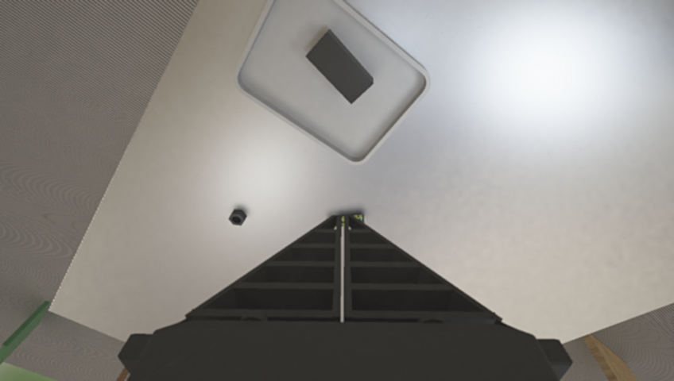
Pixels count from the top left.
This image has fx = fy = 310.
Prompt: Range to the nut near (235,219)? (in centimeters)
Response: The camera is 54.6cm from the nut near (235,219).

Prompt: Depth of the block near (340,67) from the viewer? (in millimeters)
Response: I'd say 364mm.

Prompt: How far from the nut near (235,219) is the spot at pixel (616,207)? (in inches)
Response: About 24.4in.

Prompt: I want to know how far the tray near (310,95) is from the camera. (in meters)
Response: Roughly 0.413m.

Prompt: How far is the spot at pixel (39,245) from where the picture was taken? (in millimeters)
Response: The camera is 2074mm from the spot at pixel (39,245).

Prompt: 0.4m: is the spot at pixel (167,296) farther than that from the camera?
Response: yes

